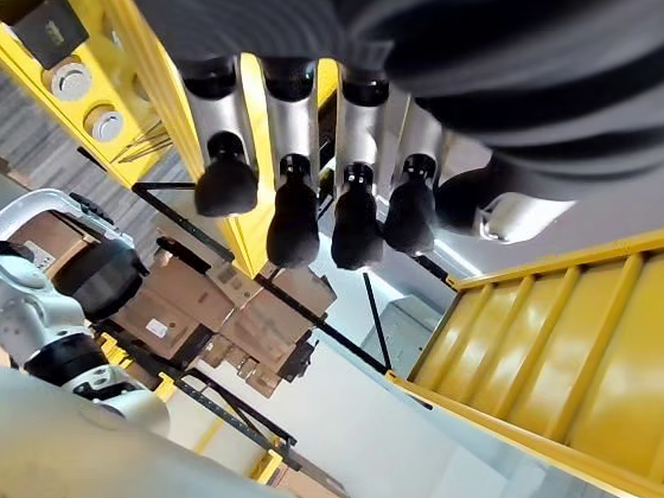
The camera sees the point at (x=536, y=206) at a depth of 3.4 inches.
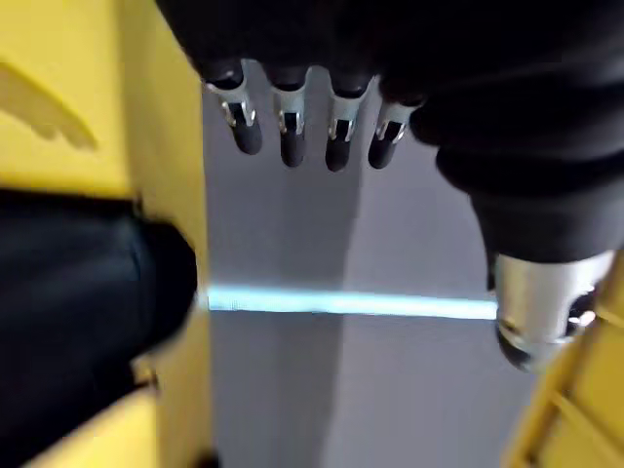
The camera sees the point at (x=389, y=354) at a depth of 32.1 inches.
